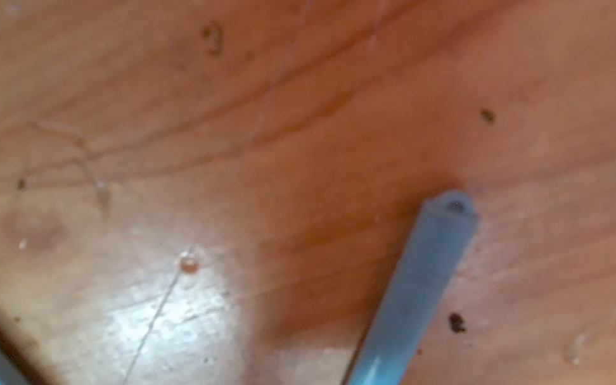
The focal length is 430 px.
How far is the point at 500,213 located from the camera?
0.215 feet

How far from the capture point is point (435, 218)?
65 millimetres

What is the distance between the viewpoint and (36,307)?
0.074m

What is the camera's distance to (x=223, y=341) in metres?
0.077

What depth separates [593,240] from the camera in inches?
2.66

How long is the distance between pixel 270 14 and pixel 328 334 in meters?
0.050

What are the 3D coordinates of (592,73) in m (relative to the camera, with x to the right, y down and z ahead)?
(0.038, -0.015, 0.057)

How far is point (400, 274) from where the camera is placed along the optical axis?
0.227 ft

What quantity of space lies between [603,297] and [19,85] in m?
0.095

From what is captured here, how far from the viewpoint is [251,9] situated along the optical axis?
0.054 metres

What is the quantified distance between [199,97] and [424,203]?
36 mm

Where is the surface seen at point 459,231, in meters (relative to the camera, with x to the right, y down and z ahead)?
(0.023, 0.006, 0.065)

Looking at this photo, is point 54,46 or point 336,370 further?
point 336,370

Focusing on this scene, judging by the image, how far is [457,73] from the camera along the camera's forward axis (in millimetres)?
57

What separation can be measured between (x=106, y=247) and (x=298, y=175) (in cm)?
3.3

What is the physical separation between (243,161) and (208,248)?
1.6 cm

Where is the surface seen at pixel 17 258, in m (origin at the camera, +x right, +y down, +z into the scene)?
(-0.047, 0.010, 0.070)

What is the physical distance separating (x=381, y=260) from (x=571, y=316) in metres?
0.036

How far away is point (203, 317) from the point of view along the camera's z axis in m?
0.075

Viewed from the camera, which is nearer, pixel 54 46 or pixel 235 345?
pixel 54 46

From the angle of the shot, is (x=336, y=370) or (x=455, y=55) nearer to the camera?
(x=455, y=55)
